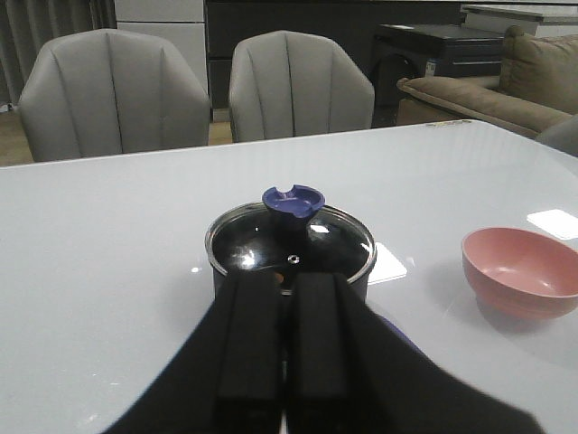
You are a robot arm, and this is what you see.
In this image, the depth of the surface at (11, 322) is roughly 458 millimetres.
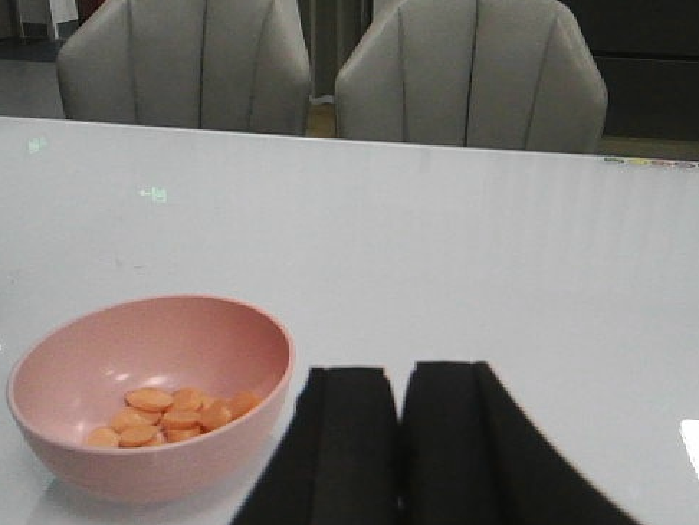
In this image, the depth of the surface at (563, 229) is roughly 661 millimetres.
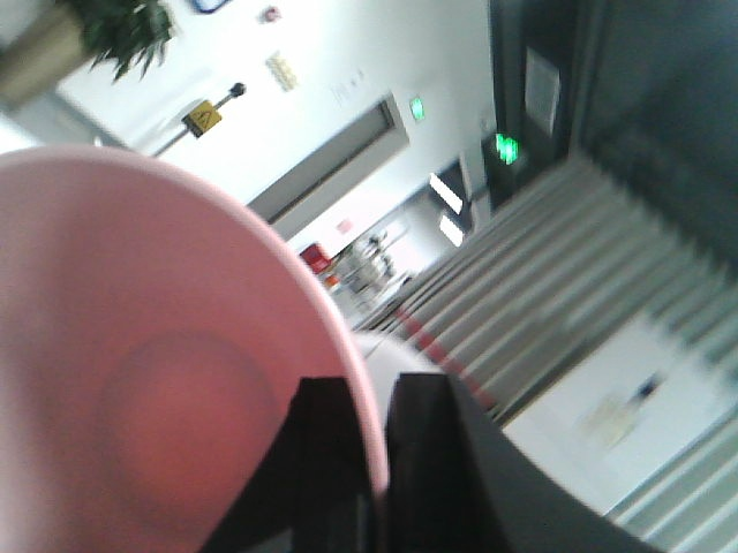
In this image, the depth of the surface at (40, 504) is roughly 148 millimetres.
